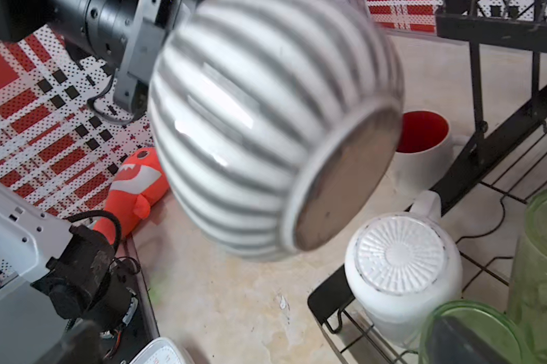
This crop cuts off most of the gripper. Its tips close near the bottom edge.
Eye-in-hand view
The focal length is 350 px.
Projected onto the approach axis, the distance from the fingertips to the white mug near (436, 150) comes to 30 centimetres.
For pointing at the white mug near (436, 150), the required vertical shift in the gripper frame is down.
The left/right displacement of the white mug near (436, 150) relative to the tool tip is 20 centimetres to the right.
